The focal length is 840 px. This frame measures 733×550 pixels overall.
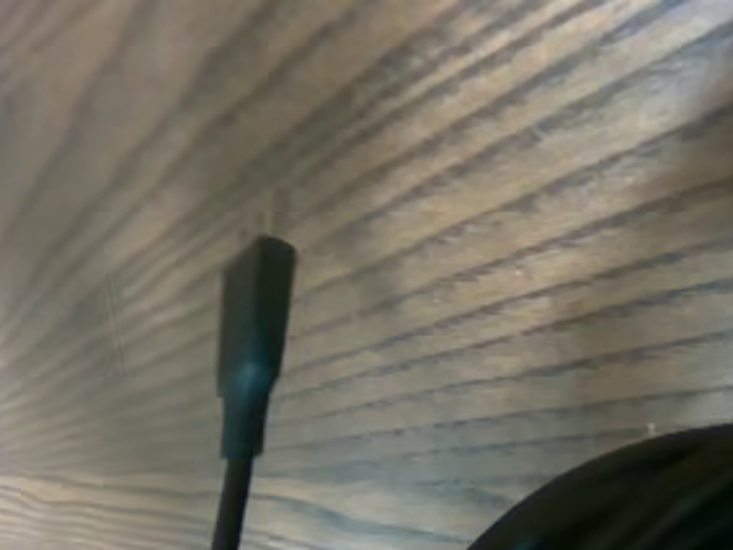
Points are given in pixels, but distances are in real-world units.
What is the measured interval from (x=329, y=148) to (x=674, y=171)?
2.63 inches

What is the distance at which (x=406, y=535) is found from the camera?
197mm

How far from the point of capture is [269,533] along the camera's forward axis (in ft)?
0.789

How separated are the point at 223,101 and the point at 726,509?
0.411 ft

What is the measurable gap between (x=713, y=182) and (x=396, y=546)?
0.126 metres

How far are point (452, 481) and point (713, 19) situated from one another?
10.8 centimetres

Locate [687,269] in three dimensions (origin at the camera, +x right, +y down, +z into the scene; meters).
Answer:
(0.048, -0.001, 0.122)

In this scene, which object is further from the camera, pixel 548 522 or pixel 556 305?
pixel 556 305

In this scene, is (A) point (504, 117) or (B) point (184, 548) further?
(B) point (184, 548)

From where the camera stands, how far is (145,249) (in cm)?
21.7

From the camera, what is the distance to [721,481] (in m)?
0.087

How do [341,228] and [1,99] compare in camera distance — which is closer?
[341,228]

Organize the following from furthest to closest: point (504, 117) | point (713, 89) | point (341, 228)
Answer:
1. point (341, 228)
2. point (504, 117)
3. point (713, 89)

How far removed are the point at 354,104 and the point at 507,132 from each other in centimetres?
3.1

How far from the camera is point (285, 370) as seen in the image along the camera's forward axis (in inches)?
7.87

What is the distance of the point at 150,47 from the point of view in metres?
0.182

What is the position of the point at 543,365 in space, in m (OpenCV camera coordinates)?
(0.032, 0.016, 0.148)

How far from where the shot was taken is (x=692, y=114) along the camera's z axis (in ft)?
0.370

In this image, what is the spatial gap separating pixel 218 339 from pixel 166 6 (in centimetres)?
8.0

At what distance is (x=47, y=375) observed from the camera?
294mm

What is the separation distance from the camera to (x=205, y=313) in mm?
212

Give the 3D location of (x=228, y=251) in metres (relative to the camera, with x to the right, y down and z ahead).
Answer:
(-0.031, -0.005, 0.195)

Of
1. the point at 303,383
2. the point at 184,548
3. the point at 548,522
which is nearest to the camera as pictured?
the point at 548,522
